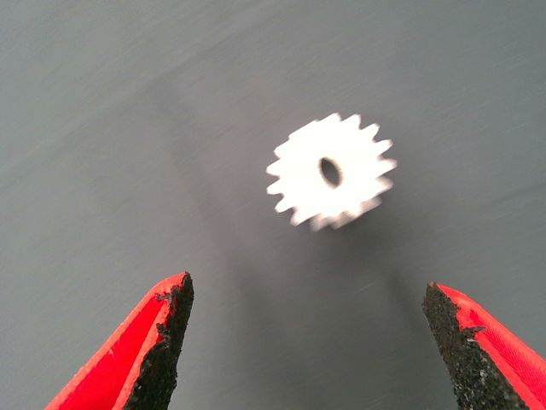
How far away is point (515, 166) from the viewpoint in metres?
0.142

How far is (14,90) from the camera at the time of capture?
0.167 metres

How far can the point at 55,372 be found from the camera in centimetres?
15.7

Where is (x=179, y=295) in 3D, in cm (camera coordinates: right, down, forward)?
(-2.5, 2.2, 8.4)

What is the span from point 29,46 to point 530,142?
0.798ft

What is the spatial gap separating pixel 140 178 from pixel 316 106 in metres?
0.090

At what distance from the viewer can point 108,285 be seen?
0.515ft

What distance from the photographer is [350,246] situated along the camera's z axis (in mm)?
148

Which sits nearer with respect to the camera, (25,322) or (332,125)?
(332,125)

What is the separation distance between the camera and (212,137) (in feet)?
0.512

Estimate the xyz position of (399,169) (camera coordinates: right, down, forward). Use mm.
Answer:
(54, -17, 147)

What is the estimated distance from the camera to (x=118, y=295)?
15.6 cm

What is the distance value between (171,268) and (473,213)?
0.137 meters

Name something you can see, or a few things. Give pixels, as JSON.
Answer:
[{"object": "gear", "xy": [331, 183]}]

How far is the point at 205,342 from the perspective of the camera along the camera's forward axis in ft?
0.497

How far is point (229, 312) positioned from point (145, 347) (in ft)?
0.285

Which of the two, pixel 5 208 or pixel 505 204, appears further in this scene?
pixel 5 208

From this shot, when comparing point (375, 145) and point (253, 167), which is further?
point (253, 167)
